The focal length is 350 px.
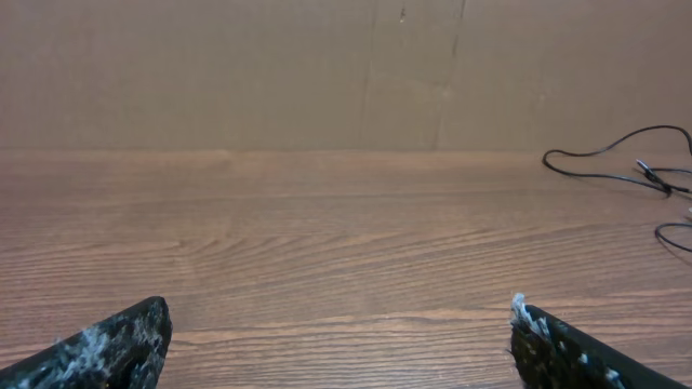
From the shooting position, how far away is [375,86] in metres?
0.59

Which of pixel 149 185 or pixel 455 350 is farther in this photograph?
pixel 149 185

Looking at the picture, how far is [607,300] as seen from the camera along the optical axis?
346 millimetres

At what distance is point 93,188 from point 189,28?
0.846 ft

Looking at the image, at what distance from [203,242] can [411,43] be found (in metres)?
0.43

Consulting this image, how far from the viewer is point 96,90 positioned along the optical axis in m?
0.52

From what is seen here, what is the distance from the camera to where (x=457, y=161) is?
2.057ft

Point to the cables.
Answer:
[651,175]

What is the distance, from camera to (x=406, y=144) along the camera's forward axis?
2.137 ft

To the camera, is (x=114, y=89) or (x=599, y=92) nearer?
(x=114, y=89)

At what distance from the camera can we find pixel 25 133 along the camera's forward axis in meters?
0.53

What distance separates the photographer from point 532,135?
0.69 metres

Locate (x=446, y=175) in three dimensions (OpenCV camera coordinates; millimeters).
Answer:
(160, -32, 568)

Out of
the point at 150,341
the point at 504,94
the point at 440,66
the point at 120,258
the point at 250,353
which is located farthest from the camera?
the point at 504,94

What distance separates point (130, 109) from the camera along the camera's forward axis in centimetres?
53.9

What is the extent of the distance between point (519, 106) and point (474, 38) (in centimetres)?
16.4

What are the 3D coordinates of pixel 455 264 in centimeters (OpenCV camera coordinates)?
(11.7, 7.4, 37.7)

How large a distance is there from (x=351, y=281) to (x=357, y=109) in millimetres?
347
